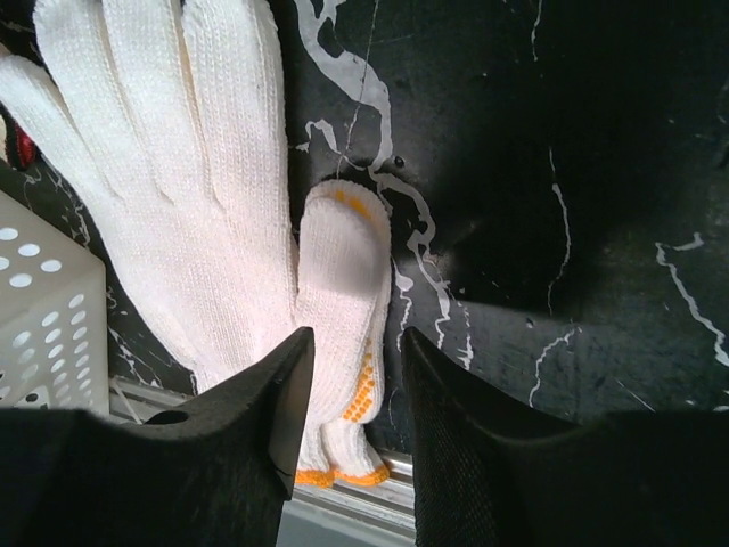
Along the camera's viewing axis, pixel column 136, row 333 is 0.27 m out.
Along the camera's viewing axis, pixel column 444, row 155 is 0.13 m out.
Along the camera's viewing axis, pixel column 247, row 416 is 0.07 m out.
